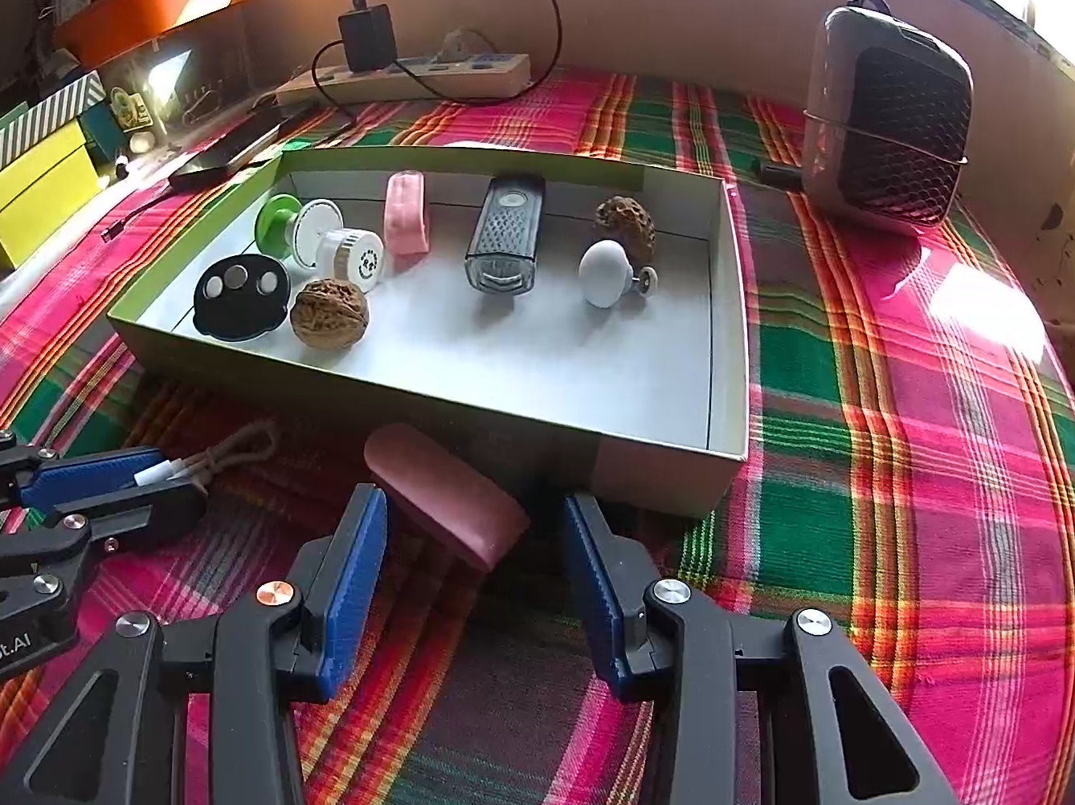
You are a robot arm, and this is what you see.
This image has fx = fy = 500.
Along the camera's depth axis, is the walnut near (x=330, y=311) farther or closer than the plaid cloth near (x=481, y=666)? Farther
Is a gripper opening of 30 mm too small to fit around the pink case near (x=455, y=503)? No
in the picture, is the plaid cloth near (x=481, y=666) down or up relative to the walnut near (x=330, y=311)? Down
